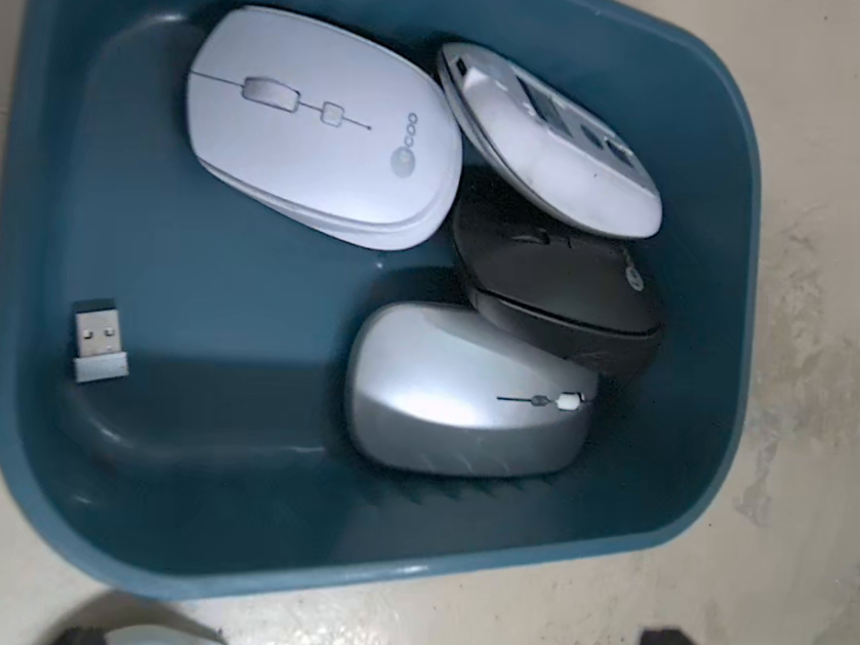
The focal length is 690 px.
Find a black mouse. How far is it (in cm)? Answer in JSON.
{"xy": [560, 301], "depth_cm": 23.5}
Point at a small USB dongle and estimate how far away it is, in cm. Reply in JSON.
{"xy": [100, 343], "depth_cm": 20.5}
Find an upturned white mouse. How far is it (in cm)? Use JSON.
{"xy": [550, 144], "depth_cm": 22.5}
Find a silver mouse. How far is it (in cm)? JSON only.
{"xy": [465, 387], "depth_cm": 23.7}
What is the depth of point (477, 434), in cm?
24.0
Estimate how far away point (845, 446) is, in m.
0.390
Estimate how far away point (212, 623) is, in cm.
22.4
